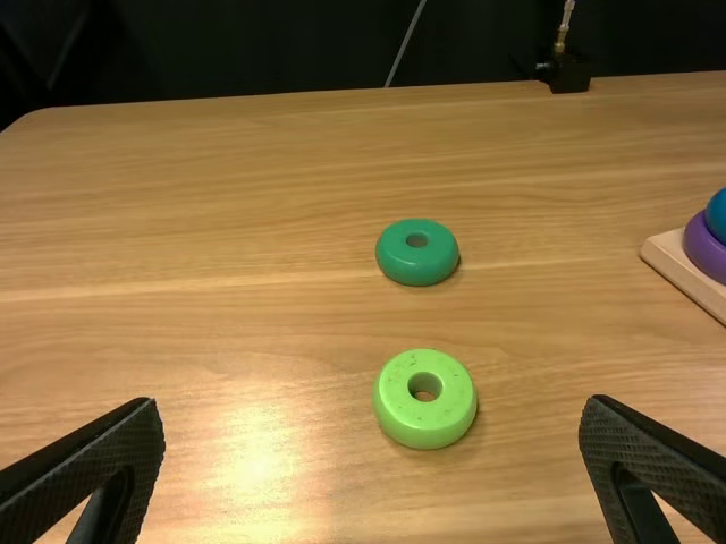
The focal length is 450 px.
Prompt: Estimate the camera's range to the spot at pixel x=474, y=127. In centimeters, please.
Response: It's roughly 48.4 cm from the lens.

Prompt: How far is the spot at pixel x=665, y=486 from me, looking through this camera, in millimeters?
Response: Close to 61 mm.

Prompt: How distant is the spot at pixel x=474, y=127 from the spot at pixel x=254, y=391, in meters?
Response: About 0.373 m.

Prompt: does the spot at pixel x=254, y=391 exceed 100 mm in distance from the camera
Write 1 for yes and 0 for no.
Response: 1

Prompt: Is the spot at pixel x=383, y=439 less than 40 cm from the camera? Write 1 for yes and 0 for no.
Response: 1

